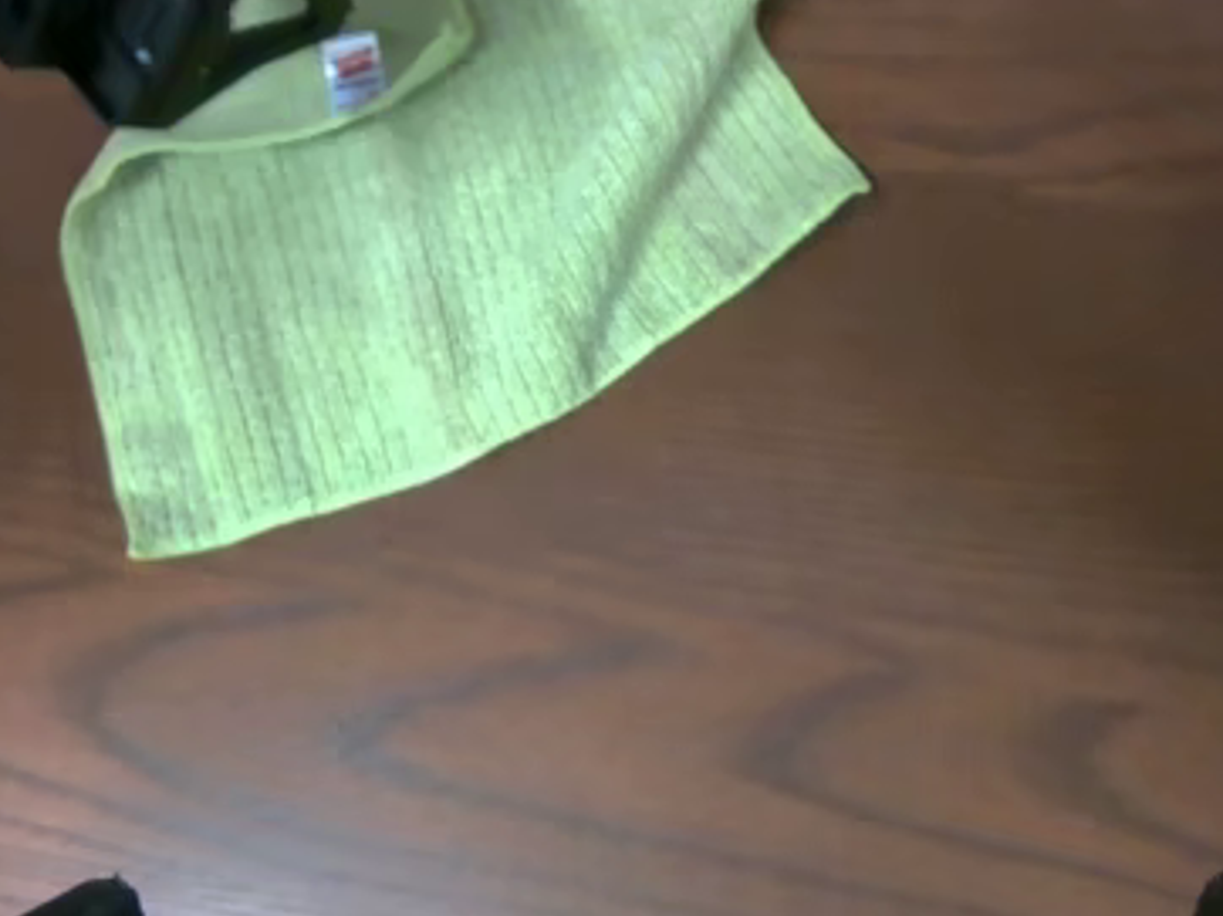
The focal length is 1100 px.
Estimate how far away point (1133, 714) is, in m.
0.357
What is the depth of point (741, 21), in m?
0.403
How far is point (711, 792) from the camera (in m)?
0.359
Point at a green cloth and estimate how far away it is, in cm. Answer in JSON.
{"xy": [373, 282], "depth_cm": 39.8}
